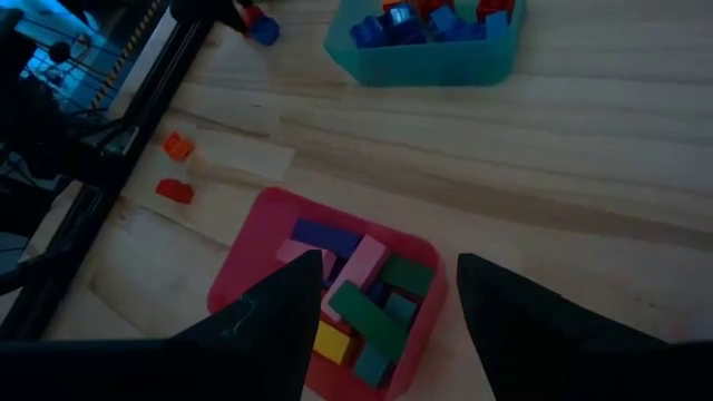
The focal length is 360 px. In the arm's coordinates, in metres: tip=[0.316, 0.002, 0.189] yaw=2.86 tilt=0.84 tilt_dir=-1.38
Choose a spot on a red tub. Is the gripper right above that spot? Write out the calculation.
Red tub: pixel (240, 267)
Where the gripper would land: (495, 310)
Offset right in the image ≈ -0.214 m
Offset up in the image ≈ 0.042 m
Image right, in the arm's axes = (cos(yaw), sin(yaw)) = (cos(2.86), sin(2.86)) = (-0.961, 0.278)
Image up, in the arm's axes = (-sin(yaw), cos(yaw)) = (-0.278, -0.961)
Move = offset right · image right + offset up · image up = -0.214 · (-0.961, 0.278) + 0.042 · (-0.278, -0.961) = (0.194, -0.100) m
Target = tip + move = (0.316, 0.002) + (0.194, -0.100) = (0.510, -0.098) m
Length of the move = √(0.194² + (-0.100)²) = 0.218 m
Lined up (within 0.02 m)? 0.218 ≥ 0.02, so no
